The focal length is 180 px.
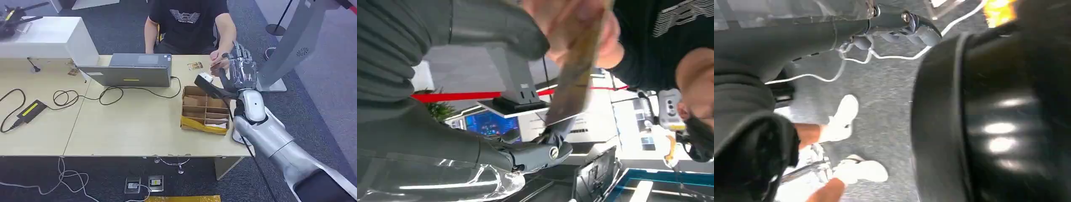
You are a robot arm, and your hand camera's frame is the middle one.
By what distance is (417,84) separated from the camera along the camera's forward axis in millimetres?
2418

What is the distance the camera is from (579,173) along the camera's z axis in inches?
96.92

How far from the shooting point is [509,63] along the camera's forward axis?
124.6 centimetres
